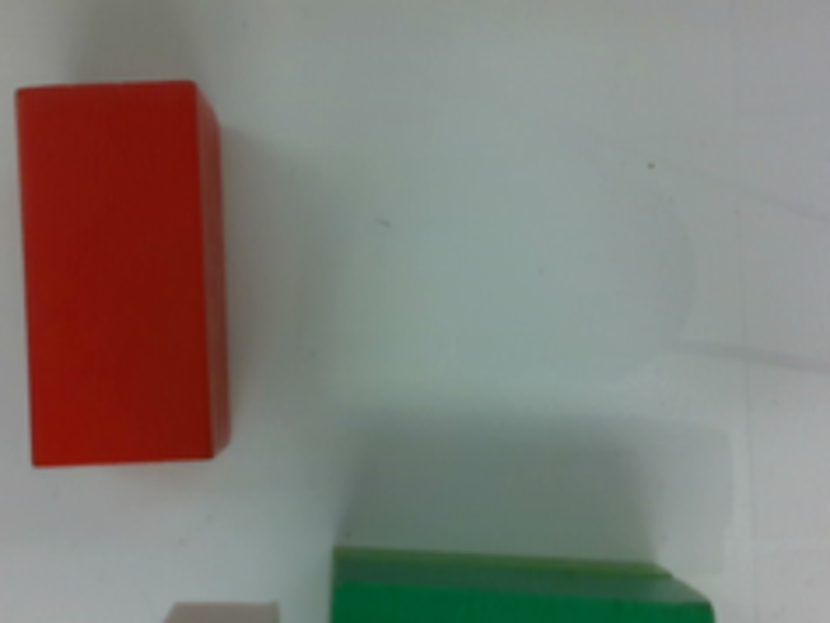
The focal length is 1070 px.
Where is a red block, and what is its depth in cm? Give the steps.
Location: (120, 159)
Edge pixels: (116, 84), (133, 461)
Span in pixels = sqrt((133 - 116)^2 + (461 - 84)^2) = 377 px
Physical span: about 5.9 cm
Distance = focal length * physical span / span in pixels = 1070 * 5.9 / 377 = 16.7 cm
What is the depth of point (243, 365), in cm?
19.6
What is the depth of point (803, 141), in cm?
19.5
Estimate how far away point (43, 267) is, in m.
0.167
